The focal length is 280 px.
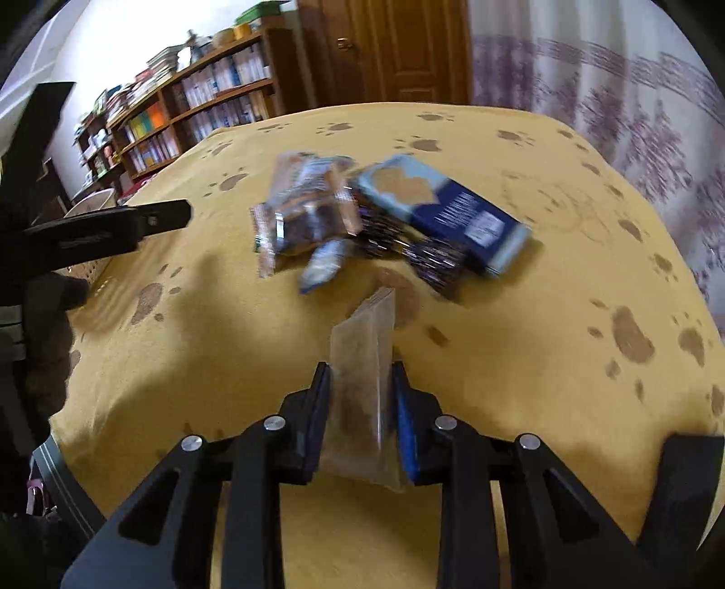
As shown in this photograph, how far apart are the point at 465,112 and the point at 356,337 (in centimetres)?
47.2

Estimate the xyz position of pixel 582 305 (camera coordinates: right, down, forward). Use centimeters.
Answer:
(13.9, 0.4, 13.3)

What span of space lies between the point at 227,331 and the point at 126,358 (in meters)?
0.104

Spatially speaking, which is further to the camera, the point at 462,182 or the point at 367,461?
the point at 462,182

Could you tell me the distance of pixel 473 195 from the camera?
173 mm

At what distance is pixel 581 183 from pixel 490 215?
0.182 m

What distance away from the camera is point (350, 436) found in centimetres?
10.1

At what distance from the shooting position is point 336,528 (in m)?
0.087

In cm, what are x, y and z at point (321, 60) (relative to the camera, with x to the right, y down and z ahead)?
(-19.0, -117.2, 99.1)

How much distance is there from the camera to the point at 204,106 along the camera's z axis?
1064mm

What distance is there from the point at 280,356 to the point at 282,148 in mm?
339

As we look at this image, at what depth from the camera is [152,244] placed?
0.256m

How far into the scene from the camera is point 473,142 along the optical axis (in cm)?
29.1

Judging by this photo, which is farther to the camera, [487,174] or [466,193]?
[487,174]

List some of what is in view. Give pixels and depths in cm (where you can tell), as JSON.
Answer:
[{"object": "cloth", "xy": [544, 340], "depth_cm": 12.6}, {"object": "clear packet", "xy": [363, 363]}]

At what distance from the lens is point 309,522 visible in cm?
9.0

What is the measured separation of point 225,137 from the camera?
1.497 feet

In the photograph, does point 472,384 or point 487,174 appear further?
point 487,174
